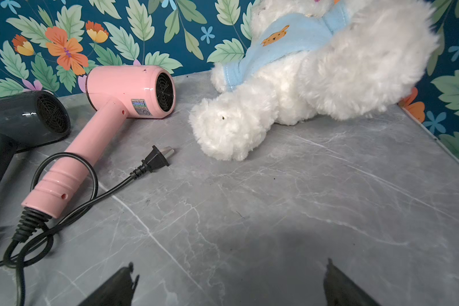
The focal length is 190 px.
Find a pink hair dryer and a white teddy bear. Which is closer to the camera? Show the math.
Pink hair dryer: pixel (128, 91), depth ~ 26.9 cm
White teddy bear: pixel (334, 60), depth ~ 15.4 cm
Comparison: 15.4 < 26.9
Answer: white teddy bear
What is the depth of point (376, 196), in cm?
18.9
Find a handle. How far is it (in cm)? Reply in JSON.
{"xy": [55, 189], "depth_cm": 21.1}
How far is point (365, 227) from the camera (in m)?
0.173
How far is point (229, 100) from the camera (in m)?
0.195
